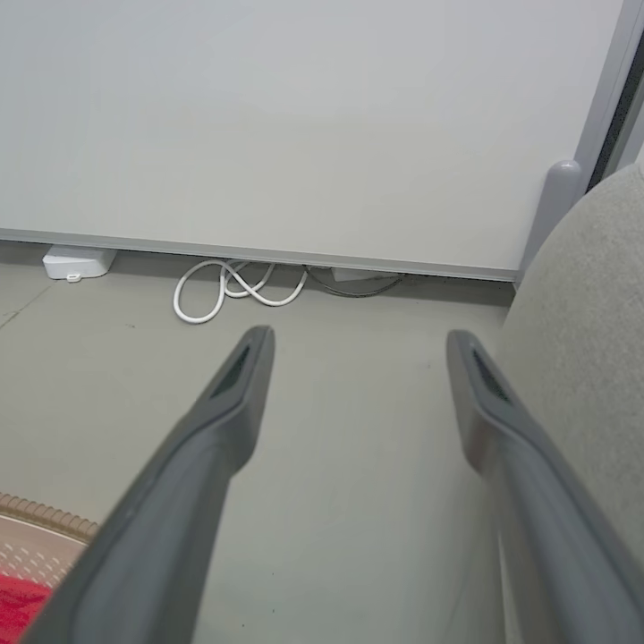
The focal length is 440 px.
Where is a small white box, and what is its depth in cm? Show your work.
Position in the image: (75, 262)
Endpoints: (43, 262), (109, 267)
Size in the image = √((109 − 43)² + (267 − 262)²) = 66 px
Real size ≈ 10.0 cm
Depth = focal length × real size / size in the image = 440 × 10.0 / 66 = 66.7 cm
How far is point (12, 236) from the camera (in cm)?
67.6
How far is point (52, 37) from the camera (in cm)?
49.0
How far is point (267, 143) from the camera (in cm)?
54.9
